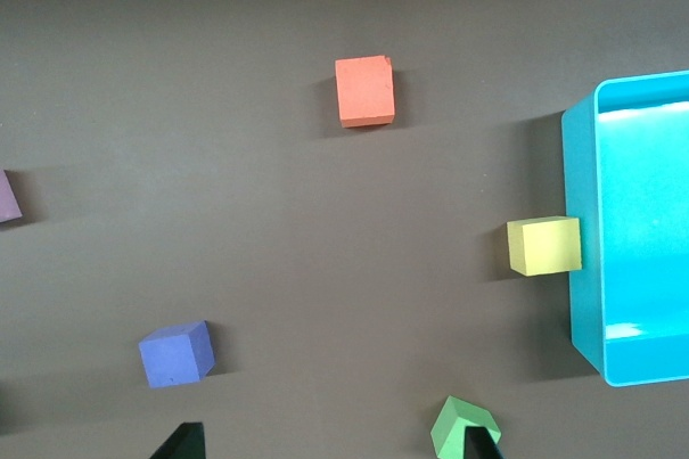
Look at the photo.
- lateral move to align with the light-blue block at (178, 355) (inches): 8.3 to the left
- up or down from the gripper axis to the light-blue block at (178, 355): down
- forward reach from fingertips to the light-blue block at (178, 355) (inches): 13.9
